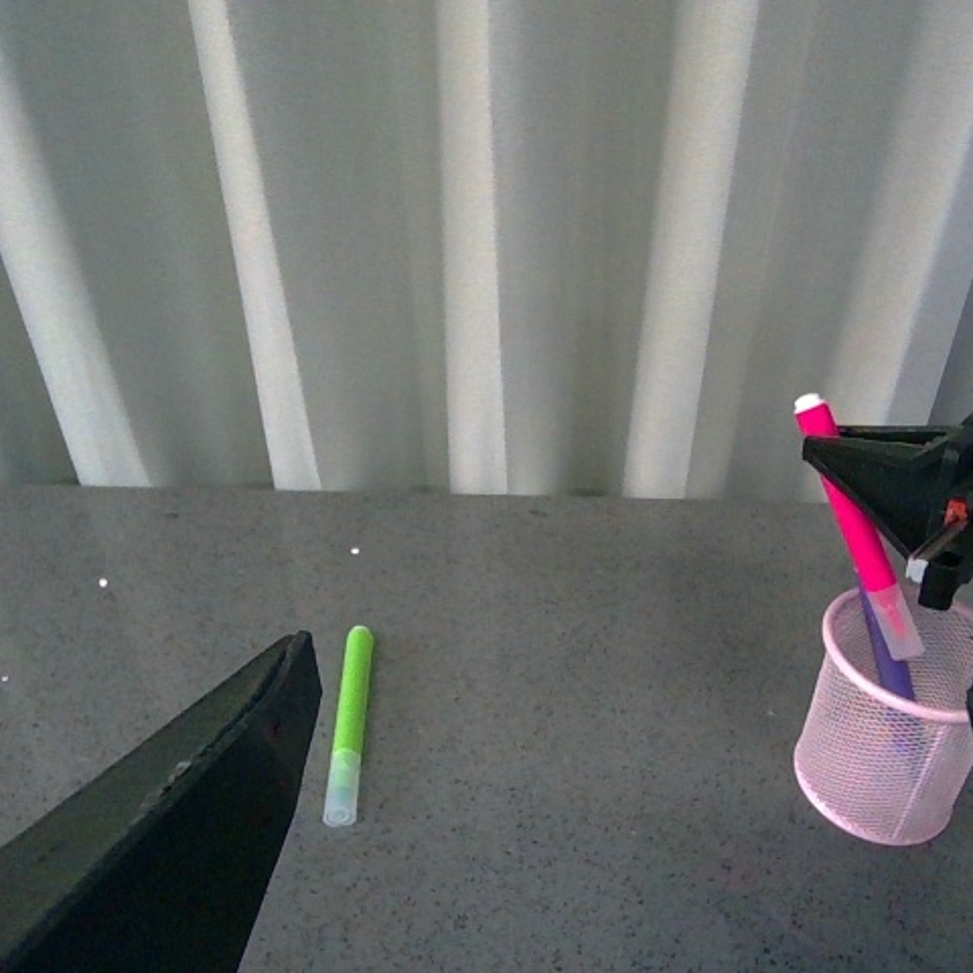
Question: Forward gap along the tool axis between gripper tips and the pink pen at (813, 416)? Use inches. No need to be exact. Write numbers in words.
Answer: Nine inches.

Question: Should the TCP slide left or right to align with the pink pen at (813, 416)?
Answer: Right.

